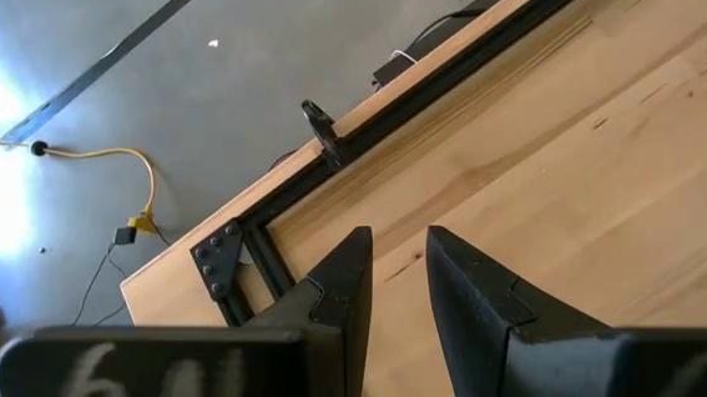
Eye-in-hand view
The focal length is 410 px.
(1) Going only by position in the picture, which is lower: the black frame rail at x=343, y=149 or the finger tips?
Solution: the finger tips
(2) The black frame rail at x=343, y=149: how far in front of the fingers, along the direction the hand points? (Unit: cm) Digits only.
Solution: 27.9
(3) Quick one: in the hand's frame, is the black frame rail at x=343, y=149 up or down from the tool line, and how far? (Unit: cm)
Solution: down by 5.3
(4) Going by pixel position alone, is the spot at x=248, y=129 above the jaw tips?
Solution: yes
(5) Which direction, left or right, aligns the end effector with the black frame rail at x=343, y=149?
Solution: left
